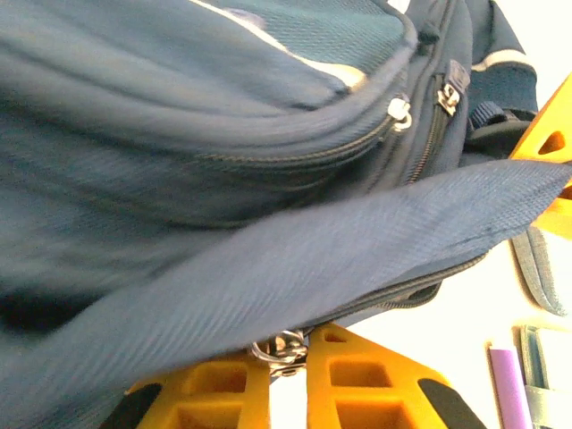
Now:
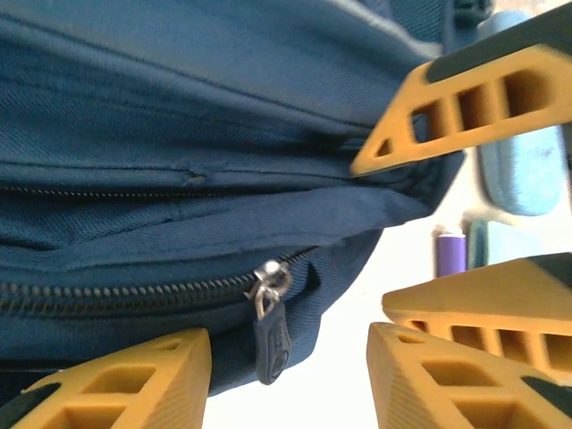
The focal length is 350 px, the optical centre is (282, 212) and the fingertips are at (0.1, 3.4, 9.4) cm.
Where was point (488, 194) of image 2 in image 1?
[533, 298]
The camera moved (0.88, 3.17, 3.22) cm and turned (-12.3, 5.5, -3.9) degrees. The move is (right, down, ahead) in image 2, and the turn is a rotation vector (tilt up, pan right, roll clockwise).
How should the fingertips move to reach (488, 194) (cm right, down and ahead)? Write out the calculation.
In image 1: (533, 298)
Lens distortion: small
Corrected for the turn = (533, 298) rotated by (12.3, -5.5, 3.9) degrees = (475, 233)
Parallax in y = 233 - 194 = 39 px
Pixels from centre = 233 - 212 = 21 px
Depth = (focal length * move down - pixels from centre * move ahead) / parallax = (350 * 3.17 - 21 * 3.22) / 39 = (1109.5 - 67.62) / 39 = 1041.88 / 39 = 26.7 cm
Right of the camera: about 15.9 cm
Down from the camera: about -1.4 cm
Offset = (right, down, depth) - fingertips = (15.9, -1.4, 26.7) - (0.1, 3.4, 9.4) = (15.8, -4.8, 17.3) cm
Would the fingertips close on that exact spot? no
